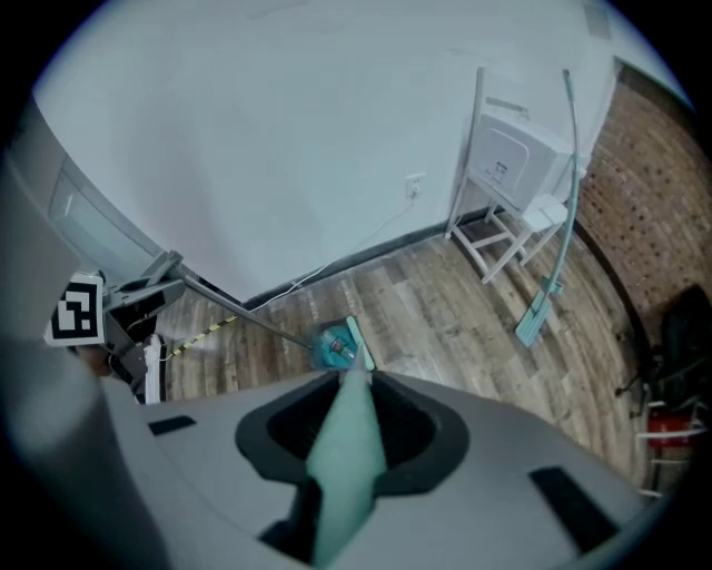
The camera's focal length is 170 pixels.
From where this photo was taken, how far away is point (379, 246)?
A: 88.4 cm B: 33.3 cm C: 54.2 cm D: 20.4 cm
-> A: 88.4 cm
From where this photo was taken, how far away is point (457, 360)?
A: 63.4 cm B: 35.3 cm
-> A: 63.4 cm
From where this photo was taken, how far away is point (468, 286)?
A: 77.4 cm B: 51.5 cm
-> A: 77.4 cm
From where this photo was taken, how far away is point (418, 237)?
A: 47.9 cm B: 92.5 cm
-> B: 92.5 cm
